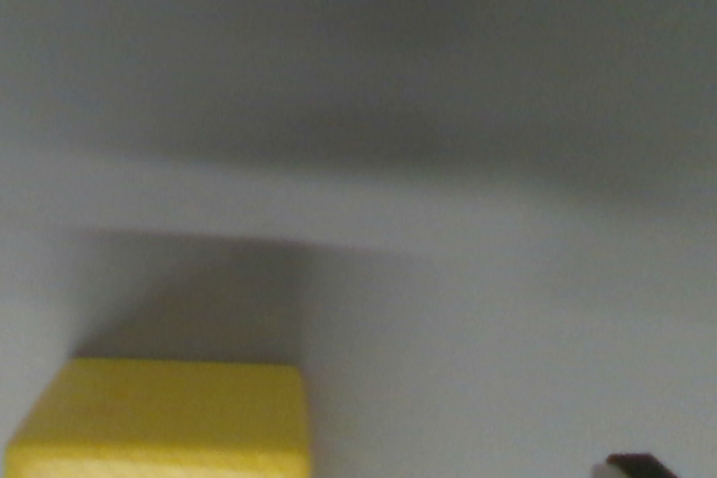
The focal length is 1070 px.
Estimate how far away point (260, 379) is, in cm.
18.9
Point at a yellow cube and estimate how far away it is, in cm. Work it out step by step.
Pixel: (125, 436)
Edges: (14, 436), (307, 436)
Size in the image = 307 - 14 = 293 px
Real size ~ 4.3 cm
Depth = focal length * real size / size in the image = 1070 * 4.3 / 293 = 15.7 cm
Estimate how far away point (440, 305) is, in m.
0.197
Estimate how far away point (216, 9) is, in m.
0.196
